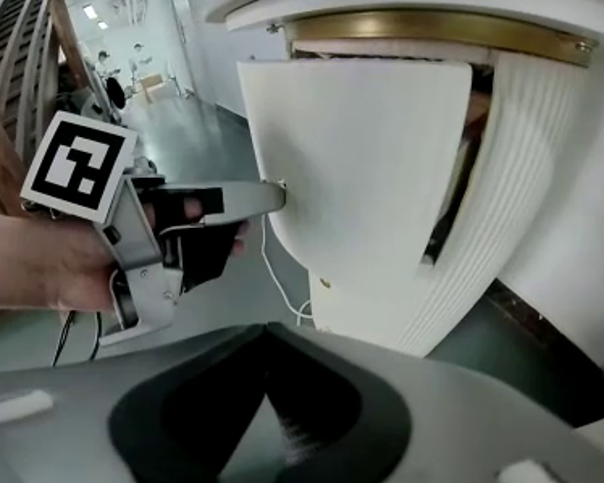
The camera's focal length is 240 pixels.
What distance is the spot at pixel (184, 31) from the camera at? Roughly 82.2 inches.
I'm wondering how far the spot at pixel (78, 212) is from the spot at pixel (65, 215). Roughly 1.2 inches.
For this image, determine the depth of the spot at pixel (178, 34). Roughly 91.5 inches.
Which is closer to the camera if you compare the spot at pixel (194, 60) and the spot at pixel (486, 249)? The spot at pixel (486, 249).
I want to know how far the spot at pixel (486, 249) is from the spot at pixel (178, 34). Roughly 155.2 inches.
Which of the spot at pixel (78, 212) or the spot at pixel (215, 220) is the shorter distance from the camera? The spot at pixel (78, 212).
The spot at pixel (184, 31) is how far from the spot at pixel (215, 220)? Roughly 135.1 inches.
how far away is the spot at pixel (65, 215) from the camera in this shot Roughly 4.7 inches.
